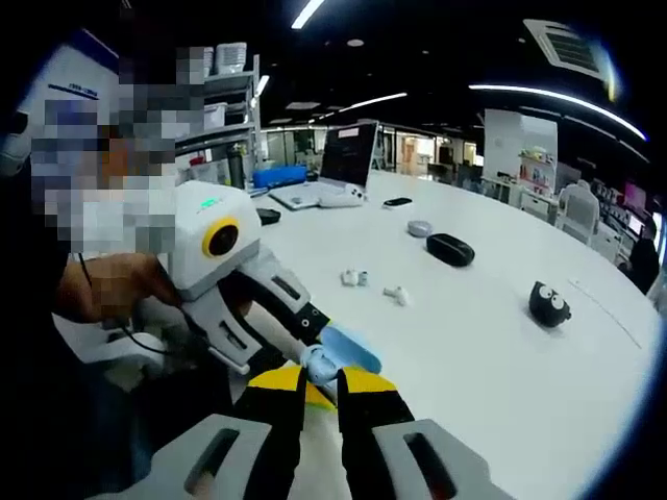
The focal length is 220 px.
**Question:** depth of the phone @ 397,201
(in cm) No need to be exact. Reply in plain English.
**Answer:** The range from the camera to the phone @ 397,201 is 60 centimeters.

**Question:** what depth is the earbud @ 318,364 at
(in cm) No need to be exact. Reply in plain English.
**Answer:** Along the camera's viewing axis, the earbud @ 318,364 is 12 centimeters out.

**Question:** which of point 328,225 and the laptop @ 344,173 does the camera see from farther away
Reply in plain English.
**Answer:** Measured from the camera, the farther of point 328,225 and the laptop @ 344,173 is the laptop @ 344,173.

